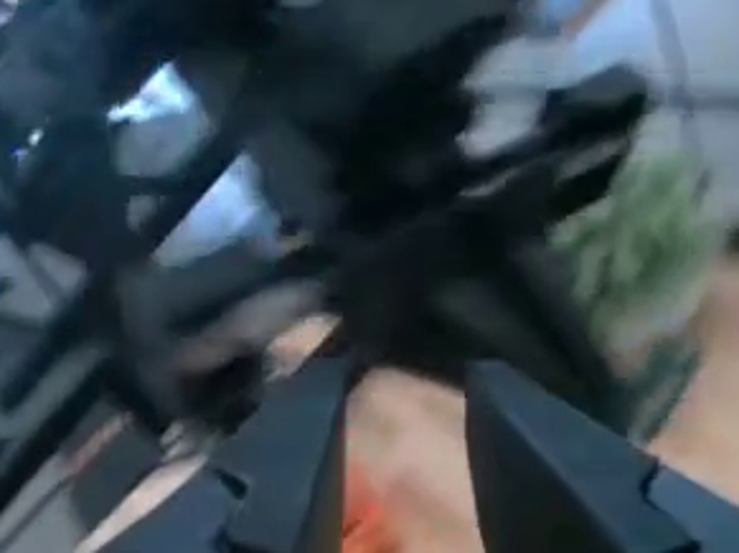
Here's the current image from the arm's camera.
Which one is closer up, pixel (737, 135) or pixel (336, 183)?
pixel (336, 183)
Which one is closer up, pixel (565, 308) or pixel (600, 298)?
pixel (565, 308)
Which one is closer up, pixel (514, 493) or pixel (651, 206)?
pixel (514, 493)
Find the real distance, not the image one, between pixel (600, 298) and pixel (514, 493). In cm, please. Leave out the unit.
52.8
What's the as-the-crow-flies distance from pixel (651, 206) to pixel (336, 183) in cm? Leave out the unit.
39.1
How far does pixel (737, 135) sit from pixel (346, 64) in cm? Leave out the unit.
214.6
